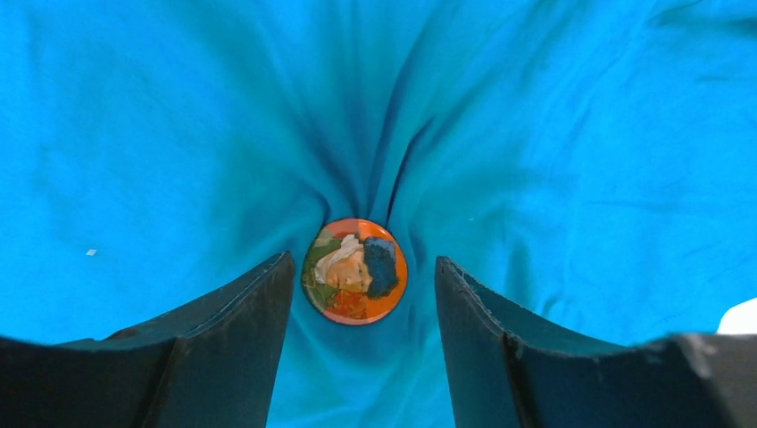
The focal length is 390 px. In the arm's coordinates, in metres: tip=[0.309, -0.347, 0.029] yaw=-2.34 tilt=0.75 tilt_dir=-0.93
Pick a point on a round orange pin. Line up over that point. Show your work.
Round orange pin: pixel (355, 265)
Where the gripper would land: (361, 258)
Offset right in the picture ≈ -0.002 m
Offset up in the picture ≈ -0.004 m
Picture right, in the arm's axes = (cos(yaw), sin(yaw)) = (cos(-2.34), sin(-2.34)) = (-0.696, -0.718)
Picture up, in the arm's axes = (-sin(yaw), cos(yaw)) = (0.718, -0.696)
Move = offset right · picture right + offset up · picture up = -0.002 · (-0.696, -0.718) + (-0.004) · (0.718, -0.696) = (-0.001, 0.004) m
Goal = tip + move = (0.309, -0.347) + (-0.001, 0.004) = (0.308, -0.343) m
Length of the move = √((-0.001)² + 0.004²) = 0.004 m
Lined up already (within 0.02 m)? 0.004 < 0.02, so yes
